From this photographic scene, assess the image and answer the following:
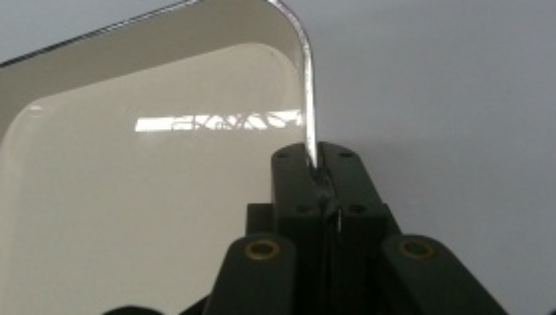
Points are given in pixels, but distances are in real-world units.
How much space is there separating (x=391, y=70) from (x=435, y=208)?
0.190ft

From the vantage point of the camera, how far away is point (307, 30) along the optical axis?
199mm

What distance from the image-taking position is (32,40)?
1.064ft

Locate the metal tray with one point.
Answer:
(122, 206)

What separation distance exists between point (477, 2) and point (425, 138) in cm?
5.9

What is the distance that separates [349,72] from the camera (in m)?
0.18

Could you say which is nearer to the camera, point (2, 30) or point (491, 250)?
point (491, 250)

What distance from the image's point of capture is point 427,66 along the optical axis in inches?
6.47

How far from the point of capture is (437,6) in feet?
0.56

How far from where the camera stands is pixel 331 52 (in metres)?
0.19

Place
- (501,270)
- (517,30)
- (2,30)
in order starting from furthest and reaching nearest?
(2,30) > (517,30) > (501,270)

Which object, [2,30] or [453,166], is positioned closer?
[453,166]

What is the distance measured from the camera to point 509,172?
0.454 feet

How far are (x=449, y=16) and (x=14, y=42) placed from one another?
32.5 centimetres

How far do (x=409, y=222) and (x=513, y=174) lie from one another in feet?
0.12

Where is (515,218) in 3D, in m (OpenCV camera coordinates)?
(0.073, 0.019, 0.133)

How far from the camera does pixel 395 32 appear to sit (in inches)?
6.94

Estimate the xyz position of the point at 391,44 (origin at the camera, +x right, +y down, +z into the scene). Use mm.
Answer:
(46, -46, 175)
